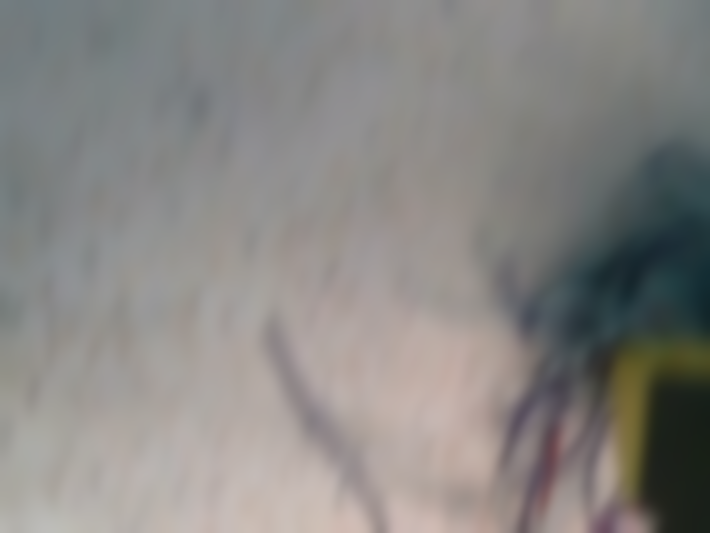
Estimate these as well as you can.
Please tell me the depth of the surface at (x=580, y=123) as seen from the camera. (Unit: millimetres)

Roughly 214 millimetres

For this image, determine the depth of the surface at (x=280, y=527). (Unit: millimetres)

Roughly 189 millimetres

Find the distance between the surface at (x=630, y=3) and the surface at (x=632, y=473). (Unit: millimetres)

Roughly 130 millimetres

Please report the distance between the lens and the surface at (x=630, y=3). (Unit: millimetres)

Roughly 217 millimetres

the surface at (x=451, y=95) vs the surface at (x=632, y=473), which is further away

The surface at (x=451, y=95)

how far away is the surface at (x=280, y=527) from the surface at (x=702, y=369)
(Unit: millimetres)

Roughly 106 millimetres

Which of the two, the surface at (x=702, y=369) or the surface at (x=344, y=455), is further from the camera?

The surface at (x=344, y=455)

